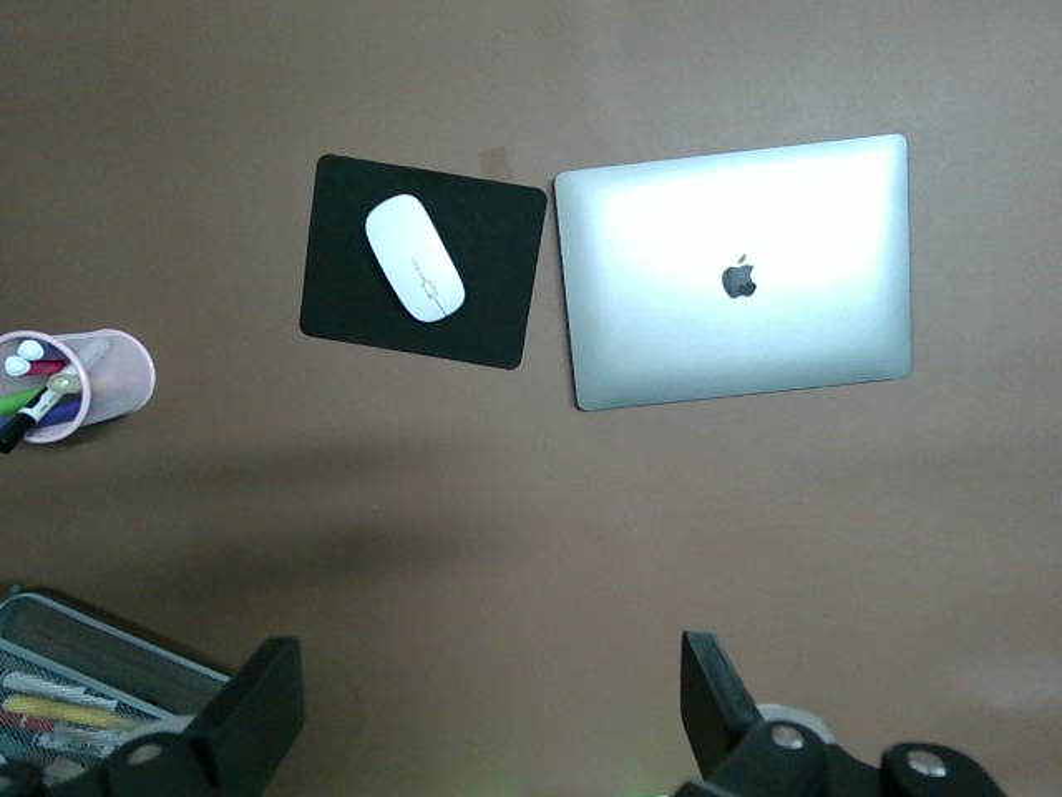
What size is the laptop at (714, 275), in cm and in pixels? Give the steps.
Actual span ≈ 30.3 cm
Endpoints: (564, 291), (907, 255)
Span in the image = √((907 − 564)² + (291 − 255)²) = 345 px
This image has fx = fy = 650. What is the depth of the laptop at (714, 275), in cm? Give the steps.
Depth = focal length × actual span ÷ span in the image = 650 × 30.3 ÷ 345 = 57.1 cm
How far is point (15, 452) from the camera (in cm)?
62.0
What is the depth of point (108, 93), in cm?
56.3
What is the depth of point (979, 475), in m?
0.596
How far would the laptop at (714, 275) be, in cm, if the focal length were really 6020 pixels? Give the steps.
Depth = focal length × actual span ÷ span in the image = 6020 × 30.3 ÷ 345 = 528.7 cm
